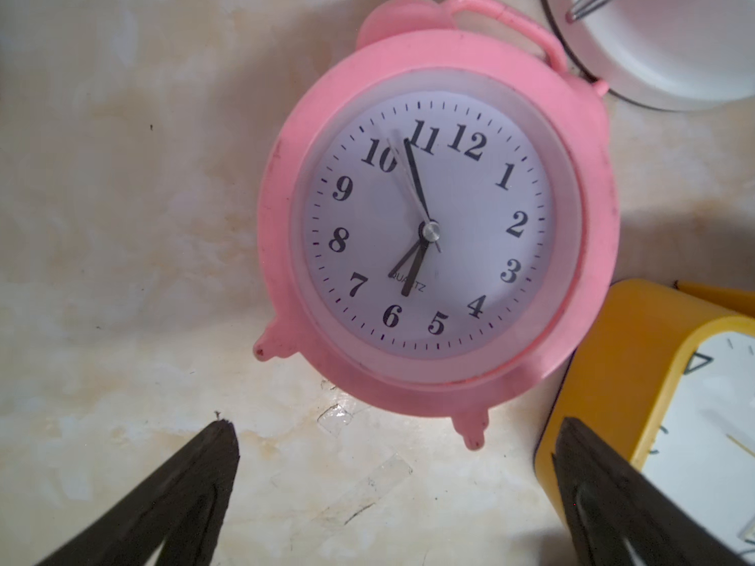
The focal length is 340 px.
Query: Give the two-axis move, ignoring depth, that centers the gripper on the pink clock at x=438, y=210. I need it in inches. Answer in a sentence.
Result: The offset is 0.6 in right and 1.9 in up.
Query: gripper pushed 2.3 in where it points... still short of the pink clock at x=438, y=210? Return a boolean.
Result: False
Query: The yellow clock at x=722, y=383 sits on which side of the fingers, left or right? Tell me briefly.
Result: Going by the photo, right.
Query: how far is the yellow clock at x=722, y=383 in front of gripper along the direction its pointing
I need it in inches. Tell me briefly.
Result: 0.8 in forward.
